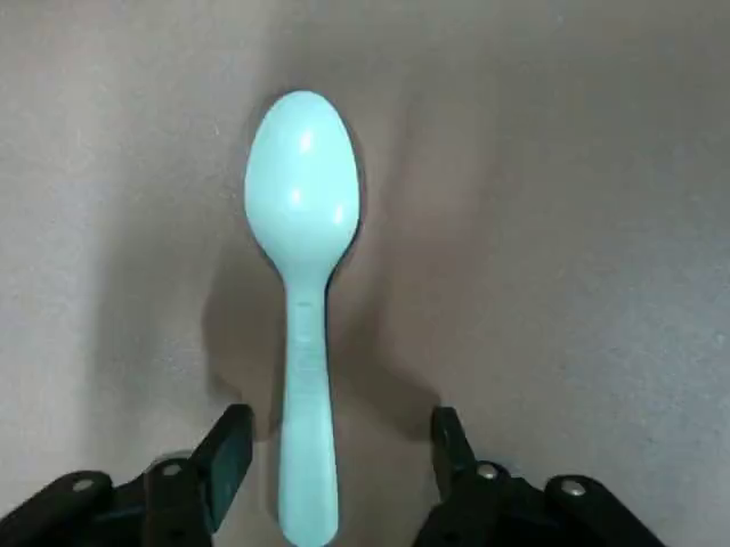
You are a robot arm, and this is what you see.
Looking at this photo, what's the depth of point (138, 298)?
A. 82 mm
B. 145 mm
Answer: B. 145 mm
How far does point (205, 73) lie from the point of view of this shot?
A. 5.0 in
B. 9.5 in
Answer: A. 5.0 in
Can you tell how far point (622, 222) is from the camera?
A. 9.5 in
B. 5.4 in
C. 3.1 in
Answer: B. 5.4 in
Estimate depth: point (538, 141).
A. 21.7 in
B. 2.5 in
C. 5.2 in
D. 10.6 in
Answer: C. 5.2 in
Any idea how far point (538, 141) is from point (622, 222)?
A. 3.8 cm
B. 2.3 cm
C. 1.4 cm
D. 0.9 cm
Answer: A. 3.8 cm
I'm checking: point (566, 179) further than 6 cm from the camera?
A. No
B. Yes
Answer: B. Yes
